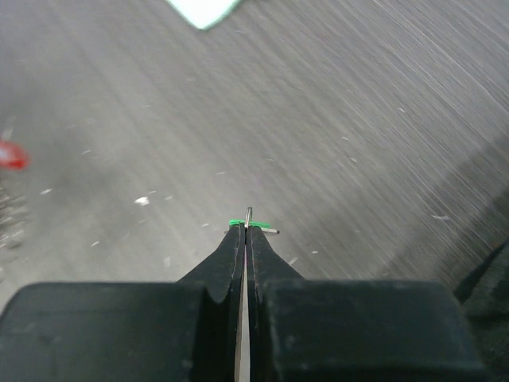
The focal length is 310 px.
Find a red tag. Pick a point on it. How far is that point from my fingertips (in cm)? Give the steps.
Where the fingertips would meet: at (245, 232), depth: about 14.9 cm
Red tag: at (14, 158), depth: about 32.9 cm
Ahead = object depth - fingertip depth = 32.9 - 14.9 = 18.0 cm
Right of the fingertips: about -24.9 cm
Down from the fingertips: about -5.6 cm
Total distance = sqrt(ahead^2 + right^2 + down^2) = sqrt(18.0^2 + (-24.9)^2 + (-5.6)^2) = 31.2 cm
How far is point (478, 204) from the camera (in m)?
0.265
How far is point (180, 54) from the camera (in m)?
0.321
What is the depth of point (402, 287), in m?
0.034
